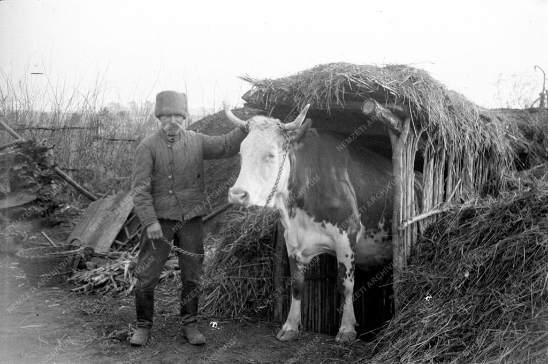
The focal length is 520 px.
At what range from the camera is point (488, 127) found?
6.00 m

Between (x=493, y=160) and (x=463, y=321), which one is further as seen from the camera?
(x=493, y=160)

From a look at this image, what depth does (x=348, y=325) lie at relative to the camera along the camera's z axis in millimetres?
5141

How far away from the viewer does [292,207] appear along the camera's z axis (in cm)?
522

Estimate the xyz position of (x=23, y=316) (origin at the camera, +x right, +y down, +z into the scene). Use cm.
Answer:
(-276, 149, 571)

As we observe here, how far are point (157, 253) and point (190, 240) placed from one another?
336mm

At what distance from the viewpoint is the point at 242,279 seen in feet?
20.1

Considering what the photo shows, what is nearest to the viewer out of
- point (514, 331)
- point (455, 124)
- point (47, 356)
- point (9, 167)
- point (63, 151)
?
point (514, 331)

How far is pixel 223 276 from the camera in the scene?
6.18 m

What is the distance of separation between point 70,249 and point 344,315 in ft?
14.1

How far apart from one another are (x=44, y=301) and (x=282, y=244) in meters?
3.06

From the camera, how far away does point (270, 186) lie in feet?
15.7

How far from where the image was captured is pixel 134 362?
4.58 meters

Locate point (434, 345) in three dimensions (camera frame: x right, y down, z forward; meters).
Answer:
(1.30, 1.32, 4.19)

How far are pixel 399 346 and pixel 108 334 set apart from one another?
9.66 feet

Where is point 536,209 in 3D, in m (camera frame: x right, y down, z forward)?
(2.26, 0.23, 4.46)

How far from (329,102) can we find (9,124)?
7.76 m

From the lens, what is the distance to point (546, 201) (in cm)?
446

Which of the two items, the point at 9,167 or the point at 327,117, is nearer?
the point at 327,117

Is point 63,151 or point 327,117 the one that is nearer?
point 327,117

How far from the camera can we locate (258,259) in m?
6.19

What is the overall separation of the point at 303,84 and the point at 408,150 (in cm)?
125

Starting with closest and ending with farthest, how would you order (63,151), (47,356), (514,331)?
(514,331) < (47,356) < (63,151)
